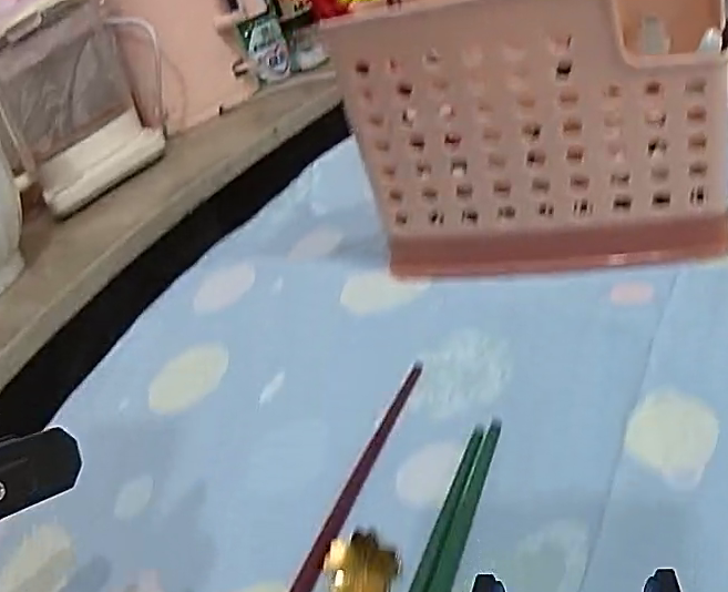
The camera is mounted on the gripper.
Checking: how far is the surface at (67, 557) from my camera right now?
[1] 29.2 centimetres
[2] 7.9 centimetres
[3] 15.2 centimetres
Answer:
[1]
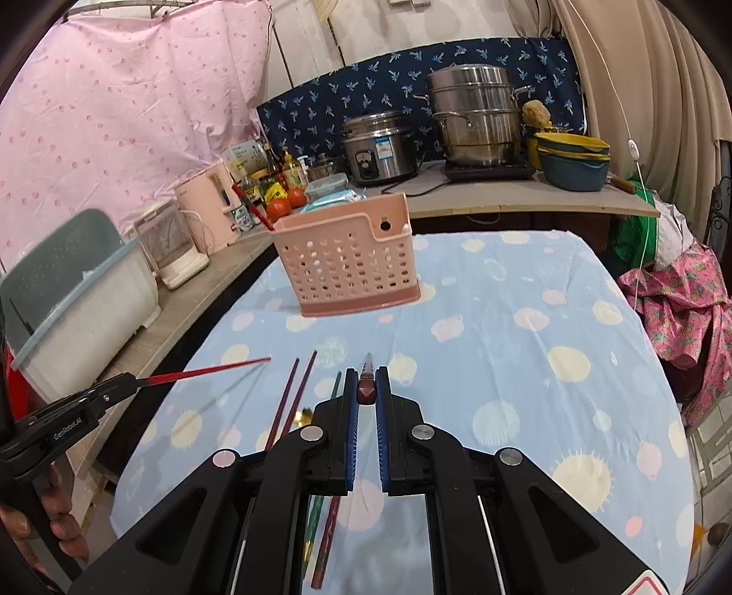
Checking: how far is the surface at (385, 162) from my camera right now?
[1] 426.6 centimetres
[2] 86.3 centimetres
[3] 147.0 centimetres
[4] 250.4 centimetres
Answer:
[2]
